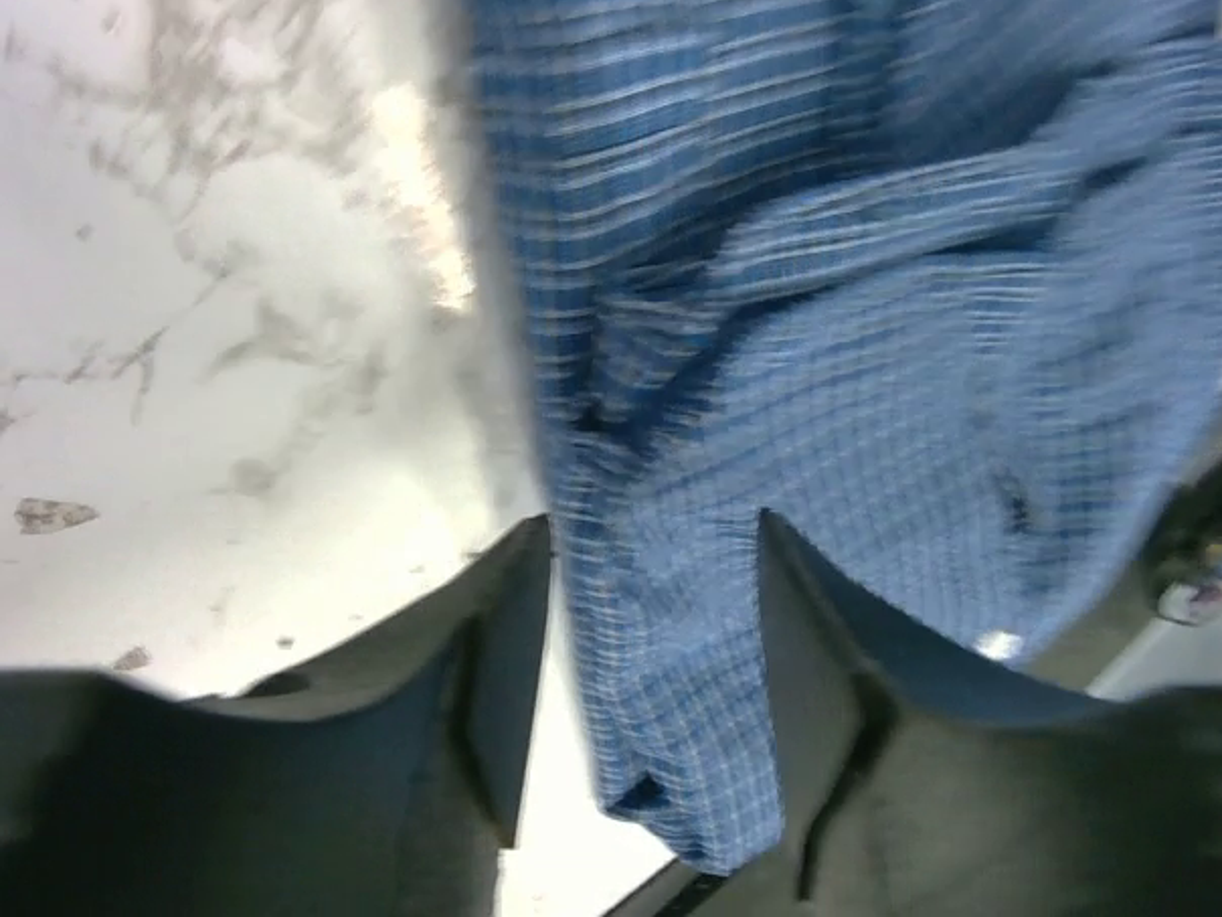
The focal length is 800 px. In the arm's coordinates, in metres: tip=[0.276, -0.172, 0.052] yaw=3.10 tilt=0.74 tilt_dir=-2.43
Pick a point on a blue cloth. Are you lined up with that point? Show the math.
Blue cloth: at (887, 229)
Spot straight below the gripper: (565, 468)
Error right in the image ≈ 0.070 m
Error up in the image ≈ 0.048 m
Image right, in the arm's axes = (cos(yaw), sin(yaw)) = (cos(3.10), sin(3.10)) = (-0.999, 0.042)
Image up, in the arm's axes = (-sin(yaw), cos(yaw)) = (-0.042, -0.999)
Move = error right × image right + error up × image up = 0.070 × (-0.999, 0.042) + 0.048 × (-0.042, -0.999) = (-0.072, -0.045) m
New position = tip + move = (0.276, -0.172) + (-0.072, -0.045) = (0.204, -0.217) m
Distance to move = √((-0.072)² + (-0.045)²) = 0.085 m
Lined up (within 0.02 m)? 0.085 ≥ 0.02, so no
